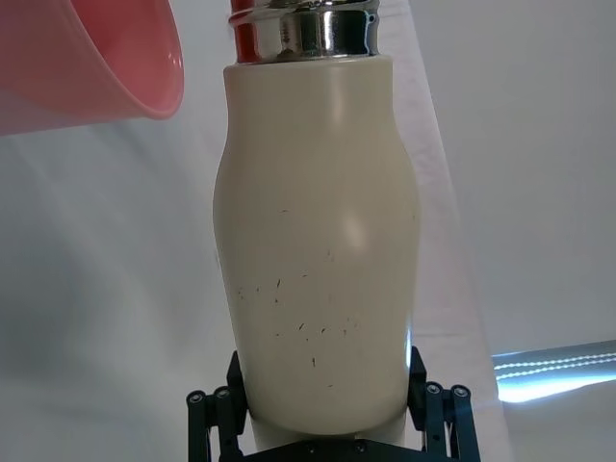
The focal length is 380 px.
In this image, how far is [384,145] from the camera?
0.325 feet

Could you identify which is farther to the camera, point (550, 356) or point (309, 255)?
point (550, 356)

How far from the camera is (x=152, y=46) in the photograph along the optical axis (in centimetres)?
13.4

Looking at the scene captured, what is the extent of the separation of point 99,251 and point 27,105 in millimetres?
117

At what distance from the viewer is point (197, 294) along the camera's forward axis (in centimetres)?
31.7

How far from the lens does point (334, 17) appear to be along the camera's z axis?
88 millimetres

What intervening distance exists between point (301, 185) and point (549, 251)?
0.76 metres

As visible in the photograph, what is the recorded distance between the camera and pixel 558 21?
644mm

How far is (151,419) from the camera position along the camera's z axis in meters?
0.22

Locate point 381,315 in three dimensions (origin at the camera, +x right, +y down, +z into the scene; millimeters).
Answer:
(21, 23, 114)

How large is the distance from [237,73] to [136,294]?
175 millimetres

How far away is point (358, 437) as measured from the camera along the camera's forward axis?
5.10 inches

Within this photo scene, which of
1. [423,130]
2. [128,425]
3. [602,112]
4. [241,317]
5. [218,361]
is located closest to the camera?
[241,317]

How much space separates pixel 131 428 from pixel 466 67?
709 mm

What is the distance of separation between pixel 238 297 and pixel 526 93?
0.73 metres

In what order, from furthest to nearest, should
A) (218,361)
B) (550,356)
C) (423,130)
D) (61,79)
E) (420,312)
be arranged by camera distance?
(550,356) > (423,130) > (420,312) > (218,361) > (61,79)

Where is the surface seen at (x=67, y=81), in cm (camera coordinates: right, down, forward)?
(-5.8, -3.7, 8.9)

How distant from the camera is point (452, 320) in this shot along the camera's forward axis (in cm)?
54.0

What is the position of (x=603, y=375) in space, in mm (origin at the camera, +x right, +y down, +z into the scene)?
(563, 268, 724)

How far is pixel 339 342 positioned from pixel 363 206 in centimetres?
4.3

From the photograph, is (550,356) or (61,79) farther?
(550,356)

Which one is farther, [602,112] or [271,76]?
[602,112]

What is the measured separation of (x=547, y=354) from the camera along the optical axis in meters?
0.73
